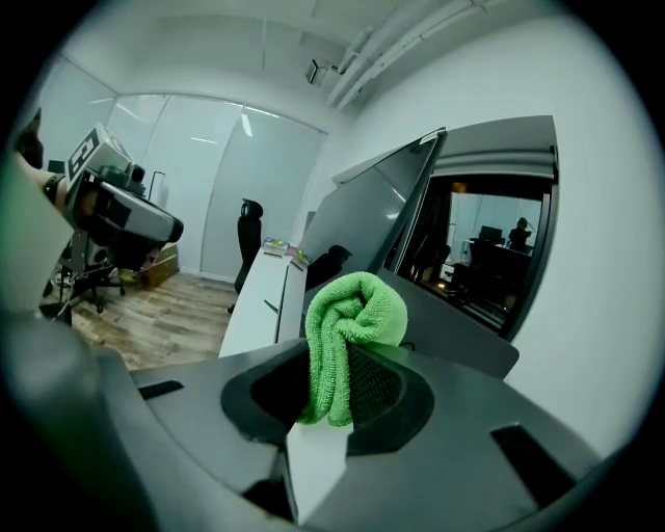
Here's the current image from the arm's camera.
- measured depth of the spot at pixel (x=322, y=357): 9.1 cm.
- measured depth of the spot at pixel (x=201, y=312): 125.7 cm.
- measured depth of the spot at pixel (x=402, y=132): 84.2 cm.
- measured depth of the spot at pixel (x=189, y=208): 149.8 cm.
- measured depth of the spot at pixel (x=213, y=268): 185.0 cm.
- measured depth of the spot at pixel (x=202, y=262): 176.3 cm.
